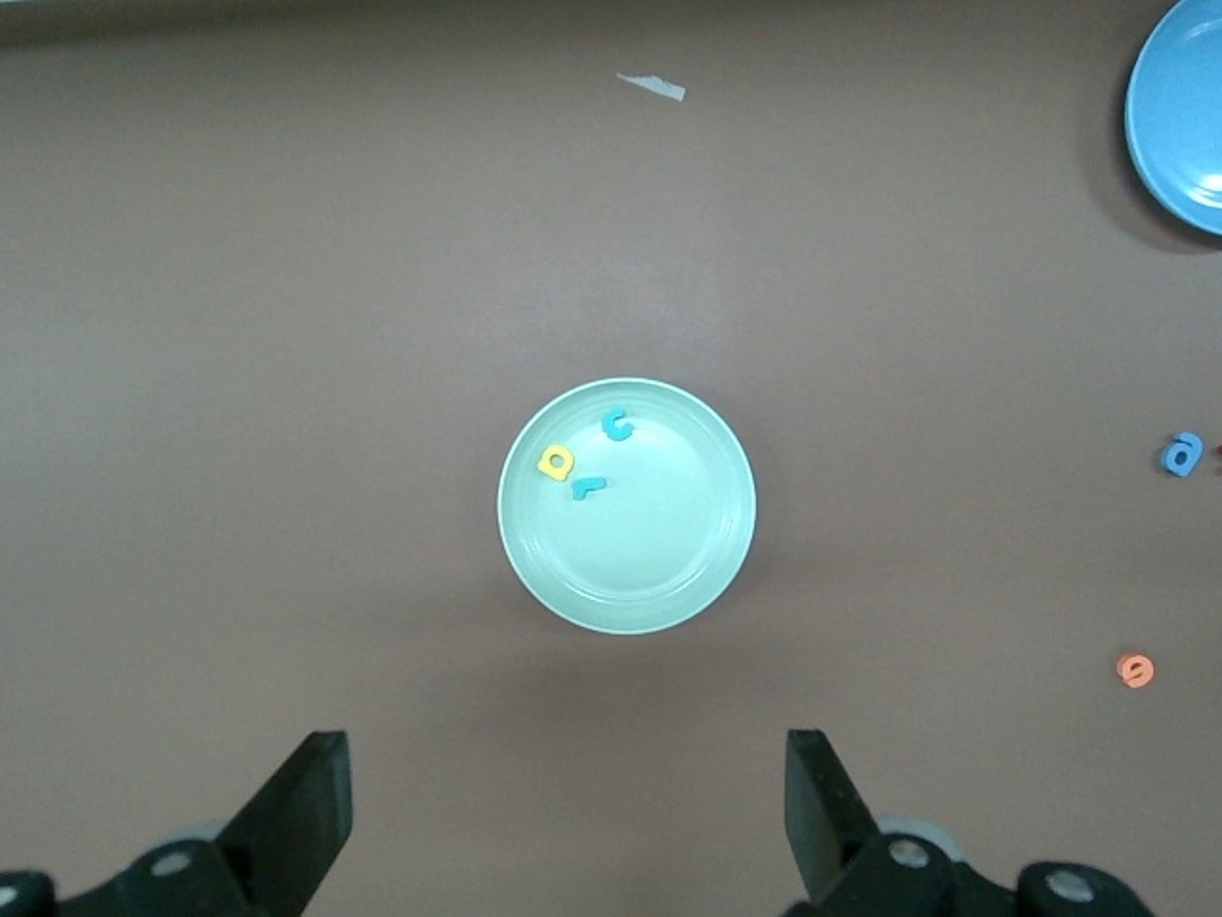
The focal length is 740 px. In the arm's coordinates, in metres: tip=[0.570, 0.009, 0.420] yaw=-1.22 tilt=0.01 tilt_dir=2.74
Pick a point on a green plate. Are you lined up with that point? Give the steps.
Green plate: at (631, 554)
Spot straight below the gripper: (608, 495)
Gap right in the image ~ 0.018 m
Gap up in the image ~ -0.048 m
Image right, in the arm's axes = (cos(yaw), sin(yaw)) = (cos(-1.22), sin(-1.22)) = (0.344, -0.939)
Image up, in the arm's axes = (-sin(yaw), cos(yaw)) = (0.939, 0.344)
Move = gap right * image right + gap up * image up = 0.018 * (0.344, -0.939) + (-0.048) * (0.939, 0.344) = (-0.039, -0.033) m
New position = tip + move = (0.570, 0.009) + (-0.039, -0.033) = (0.531, -0.024) m
Distance to move = sqrt((-0.039)**2 + (-0.033)**2) = 0.051 m
Lined up (within 0.02 m)? 0.051 >= 0.02, so no
